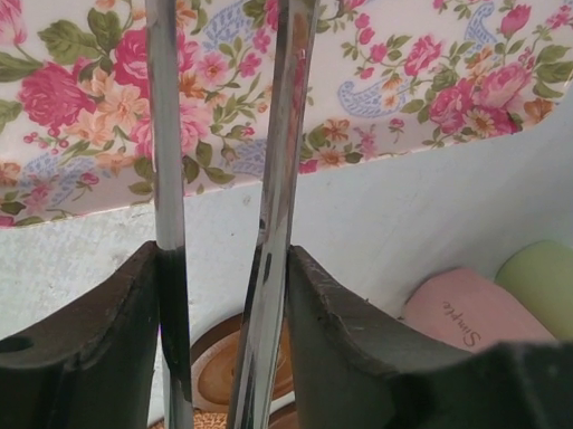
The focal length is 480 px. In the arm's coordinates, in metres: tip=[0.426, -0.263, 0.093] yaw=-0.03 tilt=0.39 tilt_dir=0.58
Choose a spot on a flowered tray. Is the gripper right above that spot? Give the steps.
Flowered tray: pixel (1, 13)
Going straight down, the gripper lands at: (169, 130)
Offset right in the picture ≈ -0.053 m
Offset up in the picture ≈ 0.055 m
Picture right, in the arm's axes = (cos(yaw), sin(yaw)) = (cos(-0.03), sin(-0.03)) = (1.000, -0.030)
Picture up, in the arm's axes = (-sin(yaw), cos(yaw)) = (0.030, 1.000)
Move = offset right · picture right + offset up · picture up = -0.053 · (1.000, -0.030) + 0.055 · (0.030, 1.000) = (-0.051, 0.057) m
Target = tip + move = (0.426, -0.263) + (-0.051, 0.057) = (0.375, -0.206) m
Distance to move = √((-0.051)² + 0.057²) = 0.076 m
Lined up (within 0.02 m)? 0.076 ≥ 0.02, so no
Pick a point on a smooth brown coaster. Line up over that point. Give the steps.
Smooth brown coaster: pixel (215, 346)
Going straight down, the gripper lands at: (169, 130)
Offset right in the picture ≈ 0.015 m
Offset up in the picture ≈ -0.159 m
Picture right, in the arm's axes = (cos(yaw), sin(yaw)) = (cos(-0.03), sin(-0.03)) = (1.000, -0.030)
Picture up, in the arm's axes = (-sin(yaw), cos(yaw)) = (0.030, 1.000)
Move = offset right · picture right + offset up · picture up = 0.015 · (1.000, -0.030) + (-0.159) · (0.030, 1.000) = (0.010, -0.159) m
Target = tip + move = (0.426, -0.263) + (0.010, -0.159) = (0.436, -0.422) m
Distance to move = √(0.010² + (-0.159)²) = 0.159 m
Lined up already (within 0.02 m)? 0.159 ≥ 0.02, so no
